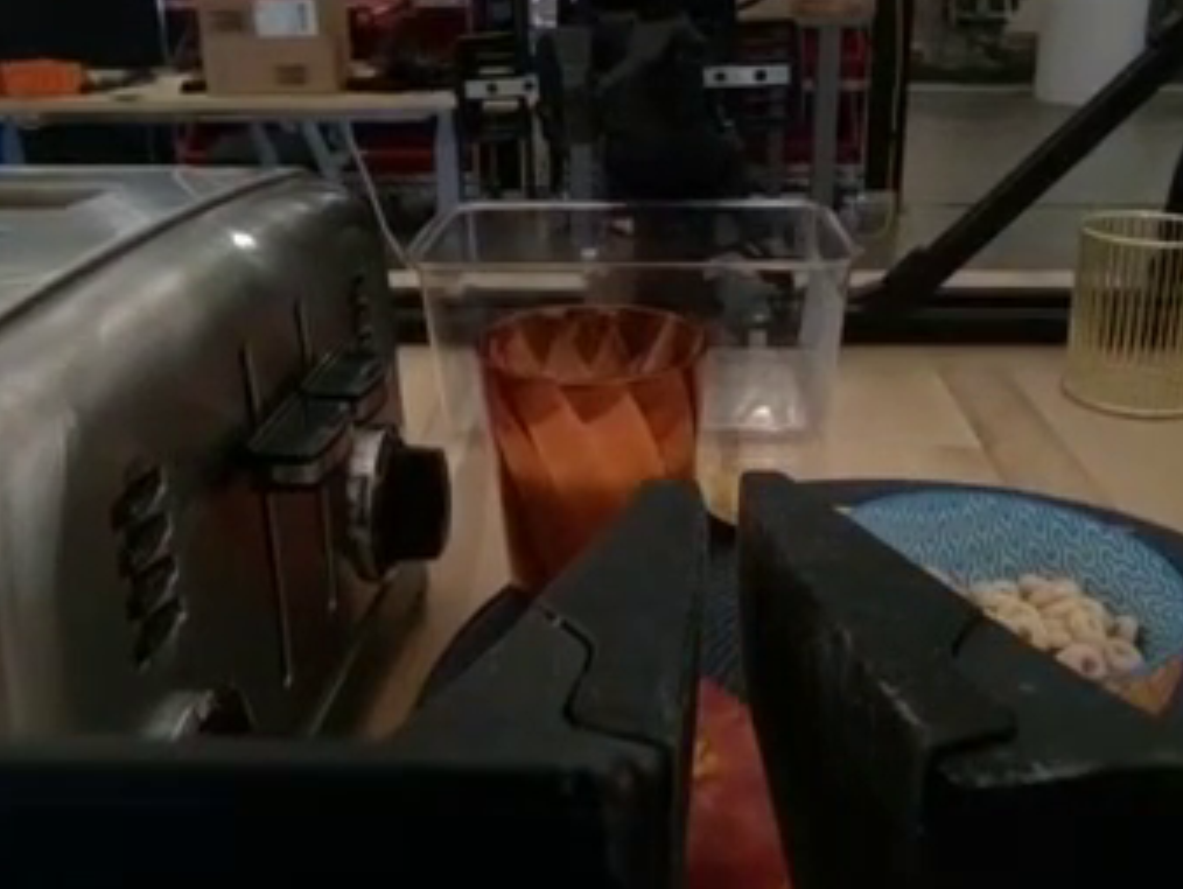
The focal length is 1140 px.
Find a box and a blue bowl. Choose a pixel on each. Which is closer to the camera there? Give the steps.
Box: at (271, 33), depth ≈ 281.2 cm
Blue bowl: at (971, 533), depth ≈ 40.7 cm
Compare the depths: 40.7 < 281.2
Closer to the camera: blue bowl
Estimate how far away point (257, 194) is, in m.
0.35
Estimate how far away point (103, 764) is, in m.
0.04
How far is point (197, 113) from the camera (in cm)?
280.6
